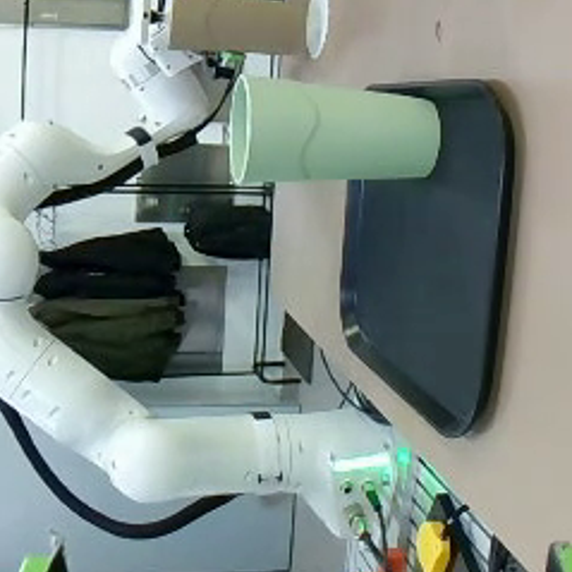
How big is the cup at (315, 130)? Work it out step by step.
True span ~ 16.9 cm
Endpoints: (230, 130), (439, 130)
Span in pixels = 439 - 230 = 209 px
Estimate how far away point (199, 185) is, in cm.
443.3
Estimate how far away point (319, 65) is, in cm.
103.0
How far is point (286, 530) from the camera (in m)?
4.792
